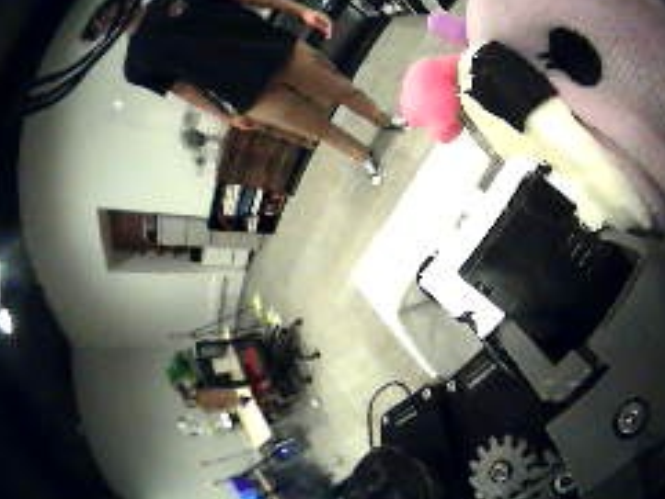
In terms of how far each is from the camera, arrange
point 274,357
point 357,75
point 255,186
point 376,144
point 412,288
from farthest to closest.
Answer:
point 274,357, point 255,186, point 357,75, point 376,144, point 412,288

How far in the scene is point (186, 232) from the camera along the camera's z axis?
2.192 meters

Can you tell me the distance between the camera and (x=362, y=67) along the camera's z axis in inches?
57.96

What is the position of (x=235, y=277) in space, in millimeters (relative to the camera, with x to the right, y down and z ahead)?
(-1572, 458, 3284)

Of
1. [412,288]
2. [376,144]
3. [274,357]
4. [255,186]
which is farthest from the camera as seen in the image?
[274,357]

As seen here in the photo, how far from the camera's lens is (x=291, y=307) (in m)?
2.268

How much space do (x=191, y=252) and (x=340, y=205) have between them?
7.910ft

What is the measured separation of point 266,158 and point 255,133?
10.39 inches

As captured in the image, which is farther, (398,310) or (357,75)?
(357,75)

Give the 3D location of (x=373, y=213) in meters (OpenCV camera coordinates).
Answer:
(0.275, -0.241, 1.365)

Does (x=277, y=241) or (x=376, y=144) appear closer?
(x=376, y=144)

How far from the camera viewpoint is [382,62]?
128.8cm

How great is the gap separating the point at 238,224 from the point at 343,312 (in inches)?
62.09

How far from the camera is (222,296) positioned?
335.7 cm

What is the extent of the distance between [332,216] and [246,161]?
0.965 m

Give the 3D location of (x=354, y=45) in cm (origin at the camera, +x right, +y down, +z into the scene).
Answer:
(12.5, -203.5, 148.8)

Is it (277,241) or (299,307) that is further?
(277,241)

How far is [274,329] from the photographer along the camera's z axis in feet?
8.264

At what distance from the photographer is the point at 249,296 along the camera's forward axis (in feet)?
11.026

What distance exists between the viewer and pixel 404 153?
3.824ft

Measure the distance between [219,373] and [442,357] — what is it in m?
2.719

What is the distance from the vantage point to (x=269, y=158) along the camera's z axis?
186.6 centimetres

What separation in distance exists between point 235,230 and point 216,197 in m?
0.445
